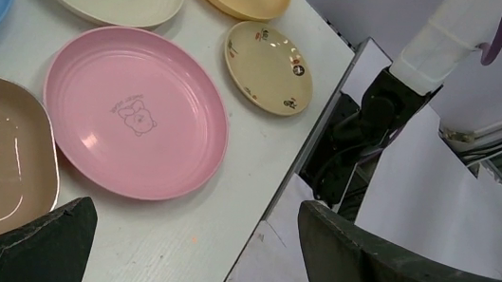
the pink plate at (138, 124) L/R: Left
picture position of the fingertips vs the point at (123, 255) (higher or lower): Higher
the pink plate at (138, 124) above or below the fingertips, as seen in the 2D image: Above
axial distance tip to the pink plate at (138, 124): 0.208 metres
